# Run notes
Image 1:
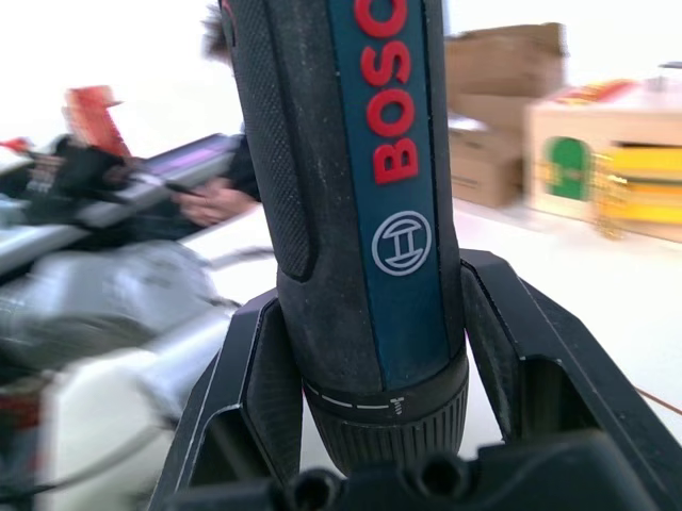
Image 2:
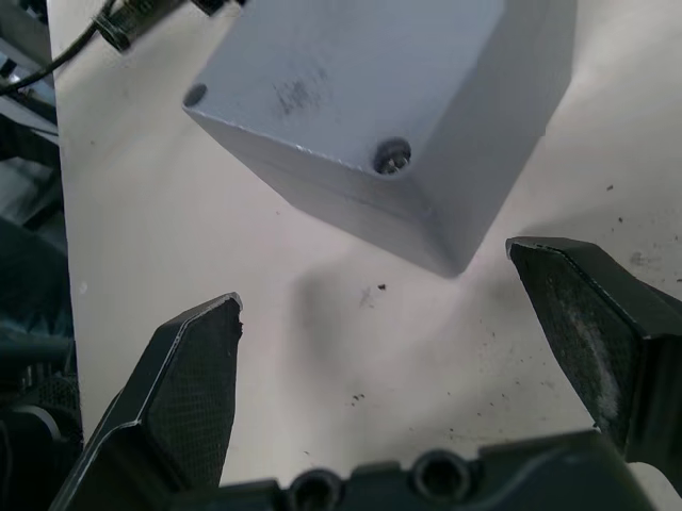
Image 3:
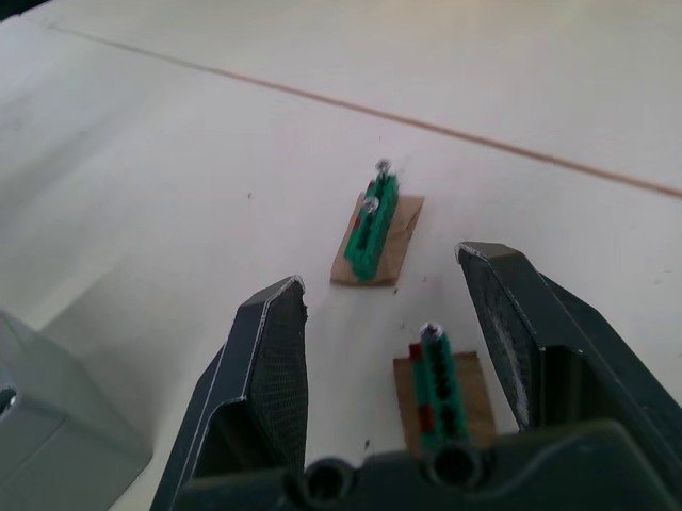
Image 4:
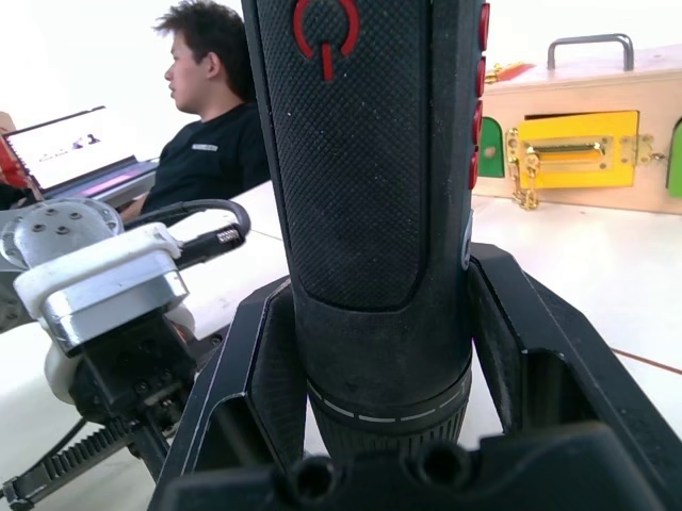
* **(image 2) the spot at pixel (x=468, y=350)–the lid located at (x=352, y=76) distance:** 6.9 cm
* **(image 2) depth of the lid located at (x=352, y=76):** 8.1 cm
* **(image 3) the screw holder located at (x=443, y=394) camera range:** 10.0 cm
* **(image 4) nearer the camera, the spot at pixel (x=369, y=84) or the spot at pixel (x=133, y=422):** The spot at pixel (x=369, y=84)
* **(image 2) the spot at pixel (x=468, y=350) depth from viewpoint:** 10.2 cm
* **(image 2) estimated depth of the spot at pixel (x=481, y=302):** 10.5 cm
